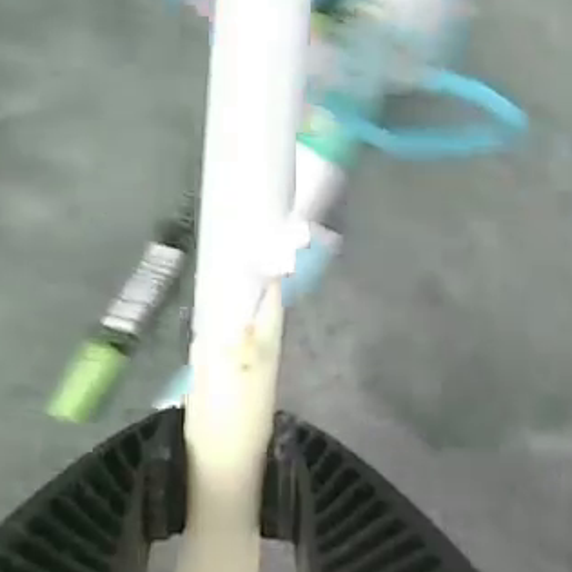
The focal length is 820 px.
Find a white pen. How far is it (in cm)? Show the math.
Position in the image: (251, 146)
Endpoints: (195, 301), (281, 309)
Apparent span = sqrt((281 - 195)^2 + (309 - 301)^2) = 86 px
Actual span: about 1.3 cm
Distance = focal length * actual span / apparent span = 820 * 1.3 / 86 = 12.4 cm
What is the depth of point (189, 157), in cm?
24.5
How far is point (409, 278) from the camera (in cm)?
25.8
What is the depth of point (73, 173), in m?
0.241
